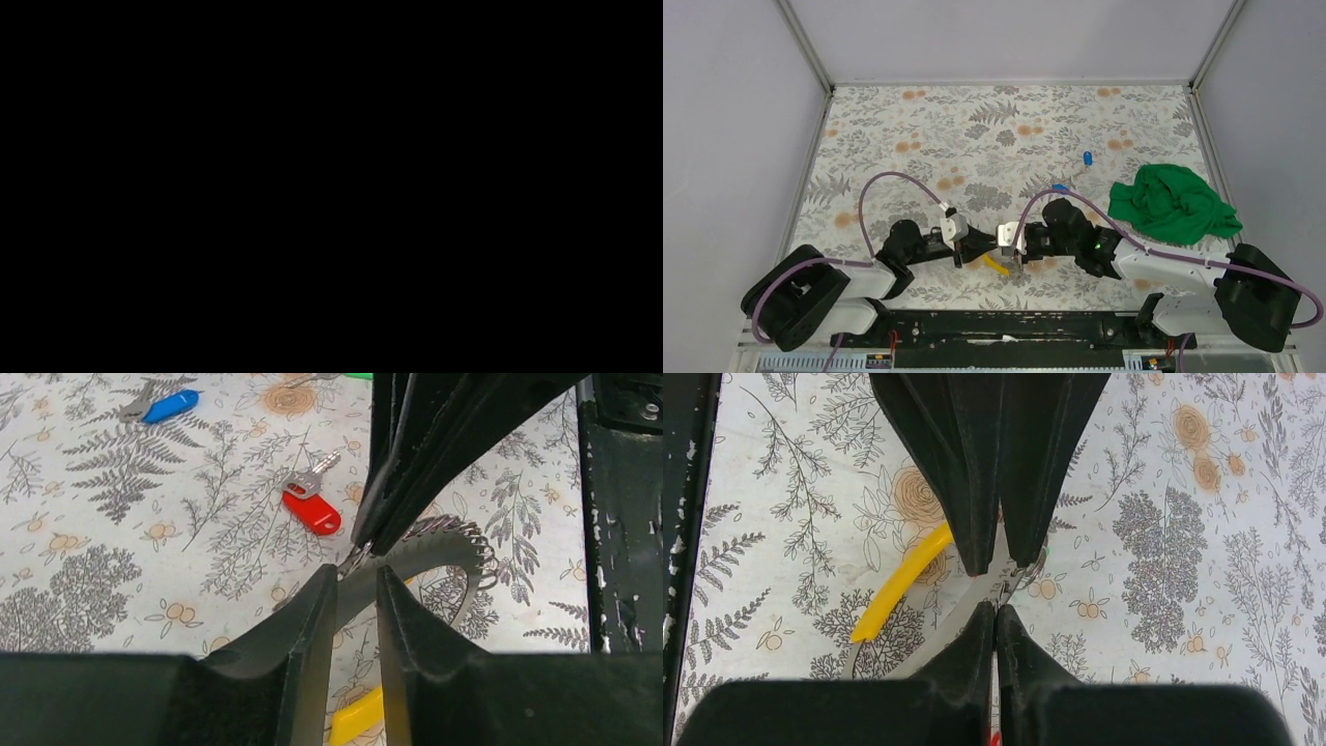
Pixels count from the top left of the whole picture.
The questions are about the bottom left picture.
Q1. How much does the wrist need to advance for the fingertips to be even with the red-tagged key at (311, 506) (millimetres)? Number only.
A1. 110

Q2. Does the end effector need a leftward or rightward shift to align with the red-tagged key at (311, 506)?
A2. left

